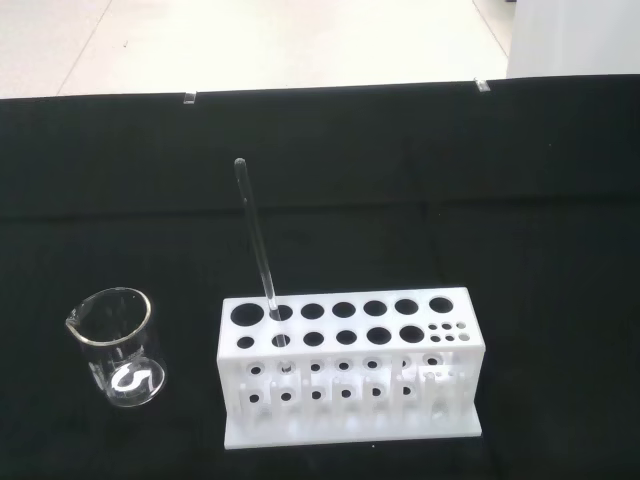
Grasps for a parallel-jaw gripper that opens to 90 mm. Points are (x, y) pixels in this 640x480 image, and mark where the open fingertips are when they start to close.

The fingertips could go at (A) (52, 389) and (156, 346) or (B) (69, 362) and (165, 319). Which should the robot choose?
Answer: B

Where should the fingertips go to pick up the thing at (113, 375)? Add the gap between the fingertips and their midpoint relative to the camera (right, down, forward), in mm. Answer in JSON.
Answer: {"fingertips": [[65, 355], [165, 317]], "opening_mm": 90, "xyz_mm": [-187, 87, 559]}

